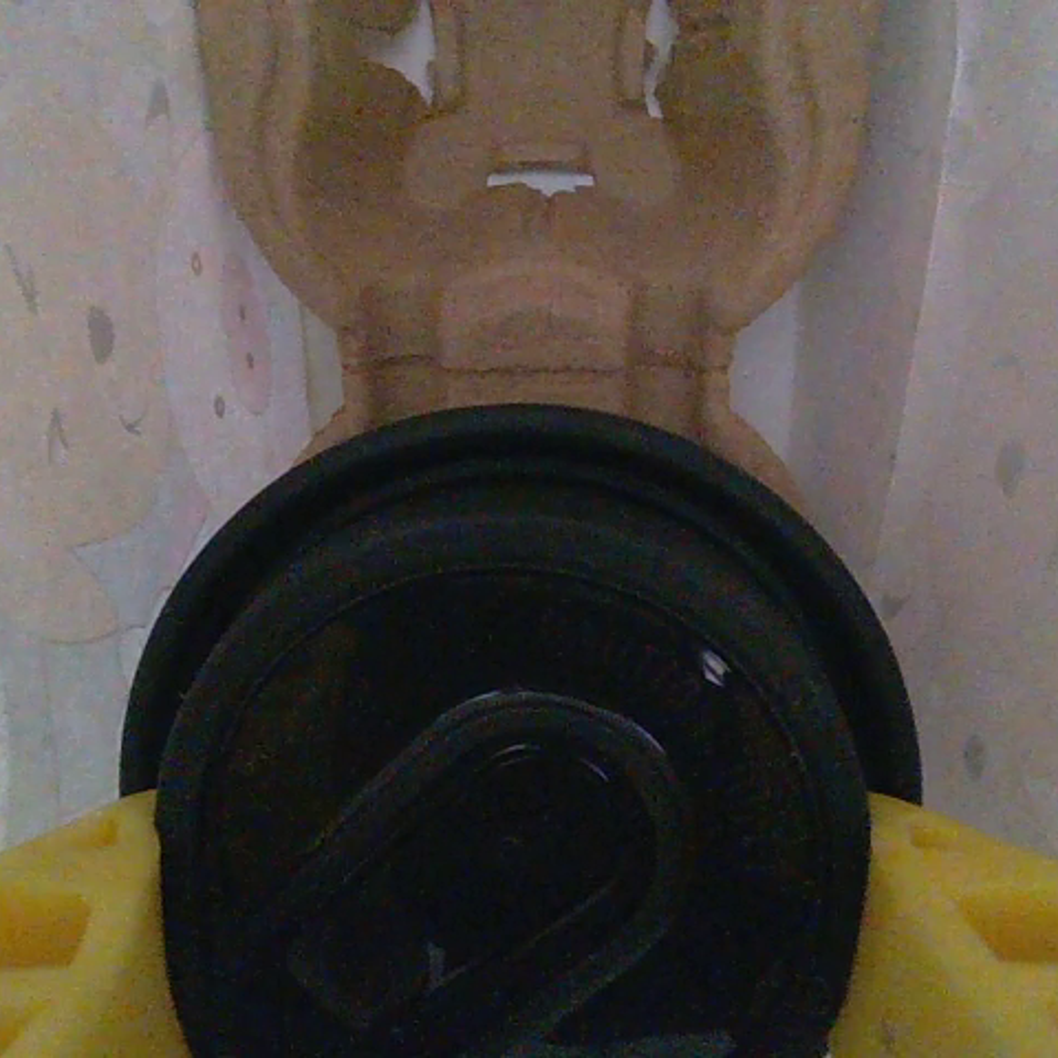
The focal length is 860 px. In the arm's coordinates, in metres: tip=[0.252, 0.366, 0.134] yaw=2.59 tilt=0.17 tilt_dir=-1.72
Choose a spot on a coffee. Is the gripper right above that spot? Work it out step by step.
Coffee: pixel (519, 752)
Where the gripper would land: (530, 845)
Error right in the picture ≈ 0.000 m
Error up in the picture ≈ 0.020 m
Picture right, in the arm's axes = (cos(yaw), sin(yaw)) = (cos(2.59), sin(2.59)) = (-0.852, 0.524)
Picture up, in the arm's axes = (-sin(yaw), cos(yaw)) = (-0.524, -0.852)
Move = error right × picture right + error up × picture up = 0.000 × (-0.852, 0.524) + 0.020 × (-0.524, -0.852) = (-0.010, -0.017) m
Target = tip + move = (0.252, 0.366) + (-0.010, -0.017) = (0.242, 0.349) m
Length of the move = √((-0.010)² + (-0.017)²) = 0.01972 m
Lined up (within 0.02 m)? 0.01972 < 0.02, so yes
